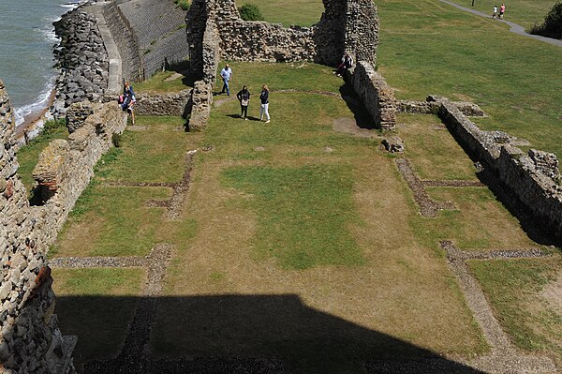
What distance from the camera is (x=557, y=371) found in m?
9.27

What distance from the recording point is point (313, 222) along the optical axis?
13.7 m

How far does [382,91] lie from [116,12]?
34677 mm

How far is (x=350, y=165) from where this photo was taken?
16953 millimetres

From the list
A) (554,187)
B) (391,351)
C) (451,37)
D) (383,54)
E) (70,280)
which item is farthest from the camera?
(451,37)

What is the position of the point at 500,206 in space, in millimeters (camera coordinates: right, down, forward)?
(6508, 583, 14859)

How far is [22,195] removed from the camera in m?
6.49

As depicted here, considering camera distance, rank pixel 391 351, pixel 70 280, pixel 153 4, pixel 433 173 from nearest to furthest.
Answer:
pixel 391 351, pixel 70 280, pixel 433 173, pixel 153 4

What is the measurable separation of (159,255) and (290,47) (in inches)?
744

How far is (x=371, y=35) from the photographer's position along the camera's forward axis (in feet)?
86.6

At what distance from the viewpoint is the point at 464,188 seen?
15844 millimetres

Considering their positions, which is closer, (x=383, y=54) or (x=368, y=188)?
(x=368, y=188)

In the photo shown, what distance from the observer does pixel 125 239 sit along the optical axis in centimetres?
1282

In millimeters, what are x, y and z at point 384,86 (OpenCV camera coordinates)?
(4179, -4047, 20250)

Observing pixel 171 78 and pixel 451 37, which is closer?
pixel 171 78

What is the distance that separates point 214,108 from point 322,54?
9385mm

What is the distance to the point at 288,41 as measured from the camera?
28.1 m

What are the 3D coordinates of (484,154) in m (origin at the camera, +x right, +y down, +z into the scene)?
(7.04, -1.13, 17.33)

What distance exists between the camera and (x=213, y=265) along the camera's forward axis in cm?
1191

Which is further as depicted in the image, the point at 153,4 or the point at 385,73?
the point at 153,4

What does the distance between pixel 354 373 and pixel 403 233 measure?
204 inches

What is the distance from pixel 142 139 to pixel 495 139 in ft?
43.8

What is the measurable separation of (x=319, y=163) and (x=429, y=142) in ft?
15.8
